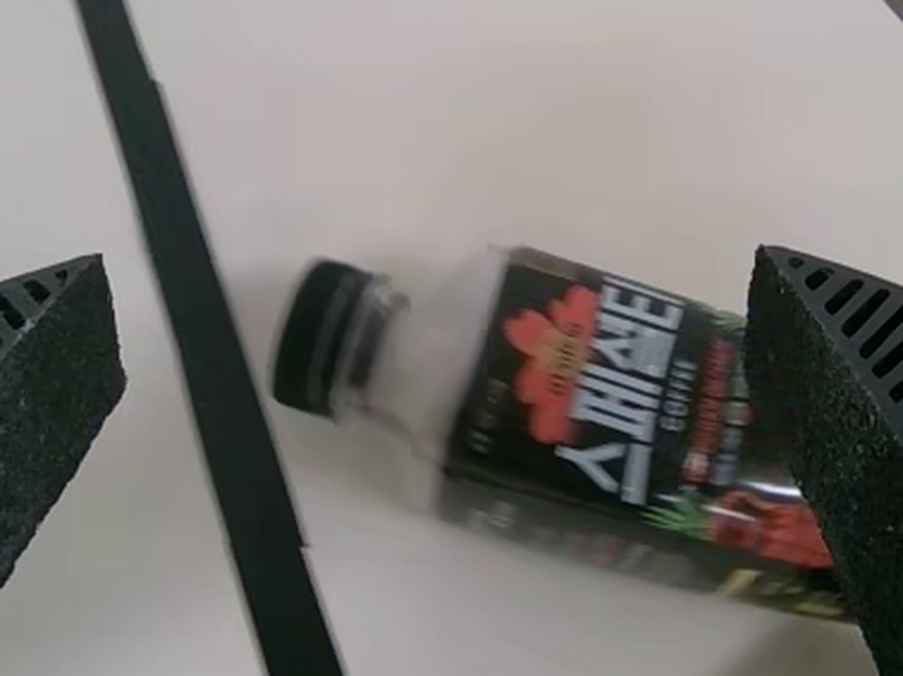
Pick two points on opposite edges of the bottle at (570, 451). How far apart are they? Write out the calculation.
Physical size ≈ 7.4 cm
Endpoints: (543, 547), (619, 278)
Size in the image = √((619 - 543)² + (547 - 278)²) = 280 px
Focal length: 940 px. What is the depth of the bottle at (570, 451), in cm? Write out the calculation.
Distance from the camera = focal length × physical size / size in the image = 940 × 7.4 / 280 = 24.8 cm
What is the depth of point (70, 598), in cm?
24.0
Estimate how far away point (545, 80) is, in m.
0.360
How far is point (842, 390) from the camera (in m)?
0.093
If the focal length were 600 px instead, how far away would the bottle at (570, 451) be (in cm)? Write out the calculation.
Distance from the camera = focal length × physical size / size in the image = 600 × 7.4 / 280 = 15.9 cm
